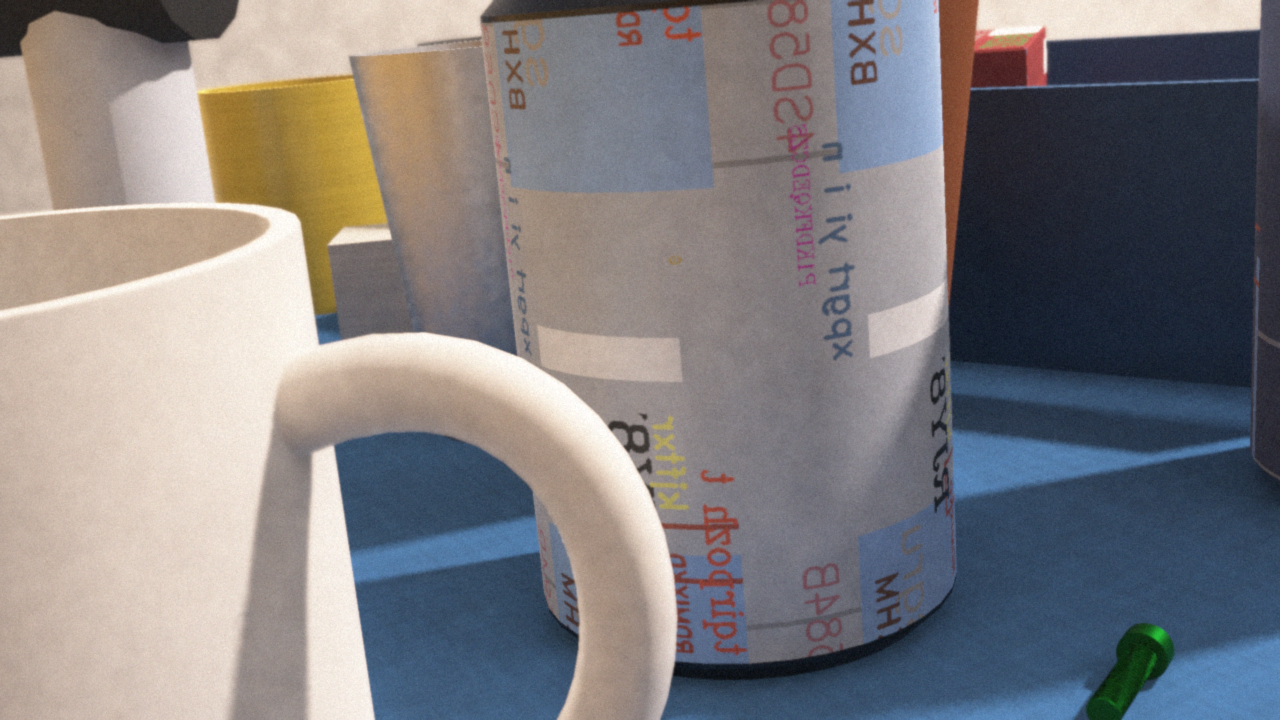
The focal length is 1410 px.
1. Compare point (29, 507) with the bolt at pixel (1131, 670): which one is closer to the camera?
point (29, 507)
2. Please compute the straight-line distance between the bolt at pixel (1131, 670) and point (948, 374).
56 millimetres
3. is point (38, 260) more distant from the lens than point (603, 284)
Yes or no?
no
